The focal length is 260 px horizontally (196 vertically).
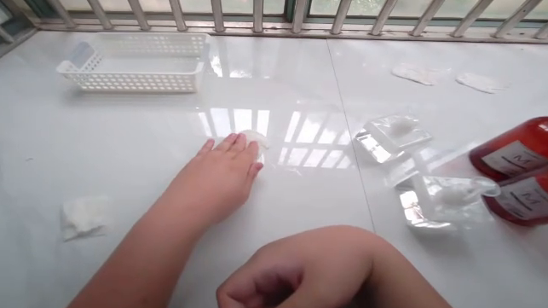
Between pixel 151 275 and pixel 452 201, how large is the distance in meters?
0.335

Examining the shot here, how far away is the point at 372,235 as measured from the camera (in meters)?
0.298

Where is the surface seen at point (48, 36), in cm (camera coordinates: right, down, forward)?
(-58.6, -39.0, 55.7)

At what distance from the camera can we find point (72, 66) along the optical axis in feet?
1.419

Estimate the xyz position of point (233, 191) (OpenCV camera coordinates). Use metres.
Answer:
(-0.048, 0.052, 0.321)

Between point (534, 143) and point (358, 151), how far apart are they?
20.6cm

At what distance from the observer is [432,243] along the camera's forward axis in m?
0.392

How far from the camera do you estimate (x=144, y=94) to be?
0.475 meters

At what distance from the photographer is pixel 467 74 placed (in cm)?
56.2

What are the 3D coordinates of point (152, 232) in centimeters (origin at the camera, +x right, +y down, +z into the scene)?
(-11.8, 9.4, 27.7)

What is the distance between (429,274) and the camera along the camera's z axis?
1.255 feet

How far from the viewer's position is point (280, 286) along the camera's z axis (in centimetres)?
27.0

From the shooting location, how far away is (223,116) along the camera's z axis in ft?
3.441

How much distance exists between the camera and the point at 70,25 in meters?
0.557
